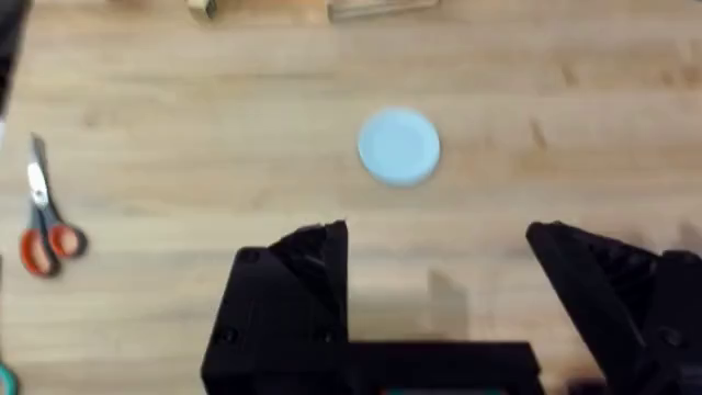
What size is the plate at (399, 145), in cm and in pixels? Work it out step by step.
Actual span ≈ 11.7 cm
Opposite edges: (358, 147), (440, 147)
Span in pixels = 440 - 358 = 82 px
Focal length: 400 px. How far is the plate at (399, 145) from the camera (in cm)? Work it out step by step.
Depth = focal length · actual span / span in pixels = 400 · 11.7 / 82 = 57.1 cm
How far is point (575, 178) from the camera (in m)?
0.561
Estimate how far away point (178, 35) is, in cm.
63.9
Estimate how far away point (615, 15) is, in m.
0.642
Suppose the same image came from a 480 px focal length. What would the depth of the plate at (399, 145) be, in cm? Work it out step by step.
Depth = focal length · actual span / span in pixels = 480 · 11.7 / 82 = 68.5 cm
